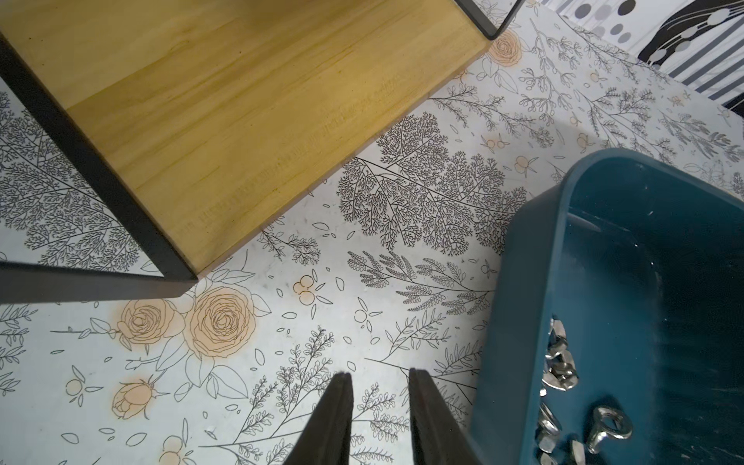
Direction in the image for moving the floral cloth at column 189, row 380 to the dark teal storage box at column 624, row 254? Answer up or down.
up
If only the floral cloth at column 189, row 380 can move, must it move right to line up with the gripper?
yes
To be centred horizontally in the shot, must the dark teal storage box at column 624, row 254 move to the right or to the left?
left
